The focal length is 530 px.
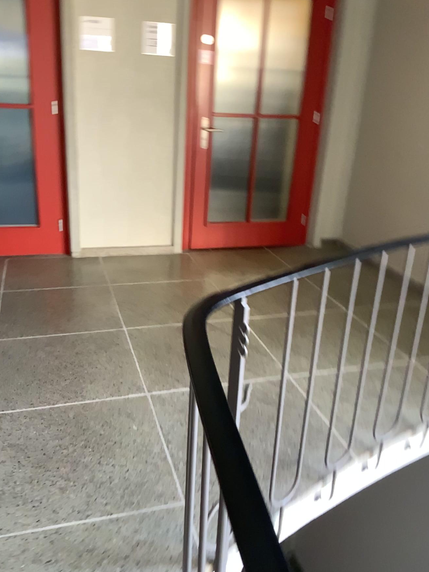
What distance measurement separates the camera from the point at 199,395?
0.88m

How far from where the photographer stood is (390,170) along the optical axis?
4.06 metres

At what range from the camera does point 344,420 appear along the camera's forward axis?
242 cm

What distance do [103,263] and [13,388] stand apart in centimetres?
173

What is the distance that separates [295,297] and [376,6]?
2.92 meters

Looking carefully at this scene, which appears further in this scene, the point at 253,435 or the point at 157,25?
the point at 157,25

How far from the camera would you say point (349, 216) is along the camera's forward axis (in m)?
4.65

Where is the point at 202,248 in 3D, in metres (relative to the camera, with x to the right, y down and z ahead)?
(-0.11, -0.32, 4.46)

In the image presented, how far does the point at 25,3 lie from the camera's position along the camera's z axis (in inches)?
136

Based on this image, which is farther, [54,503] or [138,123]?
[138,123]

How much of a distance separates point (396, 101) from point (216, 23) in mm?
1471

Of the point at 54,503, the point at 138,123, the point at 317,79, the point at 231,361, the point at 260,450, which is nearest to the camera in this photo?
the point at 231,361

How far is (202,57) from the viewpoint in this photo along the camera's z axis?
3.91 meters

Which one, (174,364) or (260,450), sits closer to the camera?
(260,450)

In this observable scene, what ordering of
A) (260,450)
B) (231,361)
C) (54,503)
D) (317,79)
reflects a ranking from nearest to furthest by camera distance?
(231,361)
(54,503)
(260,450)
(317,79)

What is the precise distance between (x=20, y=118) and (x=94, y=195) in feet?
2.41

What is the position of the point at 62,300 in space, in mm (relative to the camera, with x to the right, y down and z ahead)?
(-959, 90, 3306)

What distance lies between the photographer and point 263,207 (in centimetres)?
499

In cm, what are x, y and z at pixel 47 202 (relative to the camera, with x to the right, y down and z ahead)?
(-126, -63, 396)

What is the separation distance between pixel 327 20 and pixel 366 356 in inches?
119

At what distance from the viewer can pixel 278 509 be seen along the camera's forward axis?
6.12 feet

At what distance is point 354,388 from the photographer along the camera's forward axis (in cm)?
248

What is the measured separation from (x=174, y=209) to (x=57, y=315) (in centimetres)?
150
